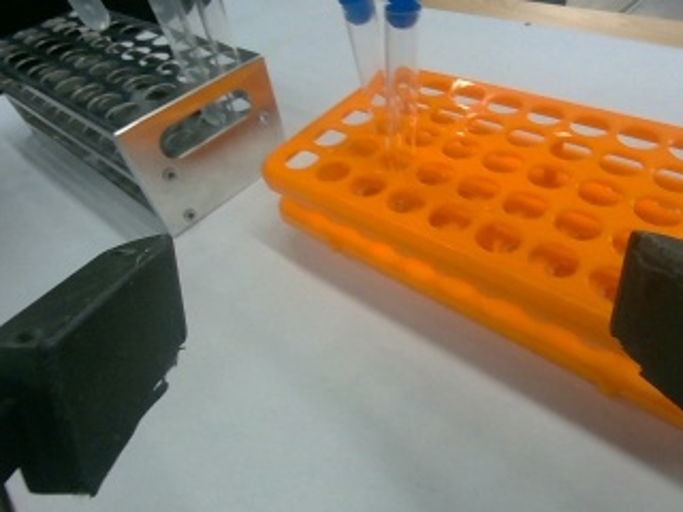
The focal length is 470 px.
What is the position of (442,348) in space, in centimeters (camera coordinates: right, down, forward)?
(4.6, 4.2, 20.7)

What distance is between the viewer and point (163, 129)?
0.842ft

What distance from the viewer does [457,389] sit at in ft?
0.632

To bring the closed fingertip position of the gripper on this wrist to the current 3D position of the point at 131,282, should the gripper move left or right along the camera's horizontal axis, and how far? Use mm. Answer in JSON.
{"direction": "left", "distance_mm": 48}

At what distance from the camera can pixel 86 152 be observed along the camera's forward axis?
1.058 ft

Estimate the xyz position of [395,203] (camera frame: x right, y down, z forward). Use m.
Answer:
(0.025, -0.024, 0.209)

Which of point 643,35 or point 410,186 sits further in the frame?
point 643,35

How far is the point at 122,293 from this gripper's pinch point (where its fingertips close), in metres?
0.062

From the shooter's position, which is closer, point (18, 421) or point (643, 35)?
point (18, 421)

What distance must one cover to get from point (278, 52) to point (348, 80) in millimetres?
106

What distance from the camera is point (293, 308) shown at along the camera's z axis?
9.37 inches

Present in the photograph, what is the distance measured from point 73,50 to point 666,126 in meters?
0.373

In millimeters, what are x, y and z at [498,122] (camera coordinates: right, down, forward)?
(81, -69, 236)

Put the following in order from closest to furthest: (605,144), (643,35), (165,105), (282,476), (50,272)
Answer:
1. (282,476)
2. (605,144)
3. (165,105)
4. (50,272)
5. (643,35)

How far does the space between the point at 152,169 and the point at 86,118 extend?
4.4 cm

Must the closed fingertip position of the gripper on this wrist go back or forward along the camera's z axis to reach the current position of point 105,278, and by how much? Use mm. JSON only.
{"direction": "back", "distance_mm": 37}

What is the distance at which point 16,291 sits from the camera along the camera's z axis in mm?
284

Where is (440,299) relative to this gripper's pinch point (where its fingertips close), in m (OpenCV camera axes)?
(0.030, 0.013, 0.094)

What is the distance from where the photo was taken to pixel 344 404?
19.8 cm

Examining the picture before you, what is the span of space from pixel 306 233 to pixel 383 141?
0.063 m

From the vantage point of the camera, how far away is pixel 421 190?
0.207 meters

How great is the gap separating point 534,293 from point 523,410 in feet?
0.171

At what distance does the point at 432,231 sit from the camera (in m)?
0.189

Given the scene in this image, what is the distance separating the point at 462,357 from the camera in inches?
7.96

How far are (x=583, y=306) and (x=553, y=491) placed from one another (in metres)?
0.067

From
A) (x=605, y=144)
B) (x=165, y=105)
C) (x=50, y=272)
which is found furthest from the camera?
(x=50, y=272)

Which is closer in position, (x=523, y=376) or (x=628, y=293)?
(x=628, y=293)
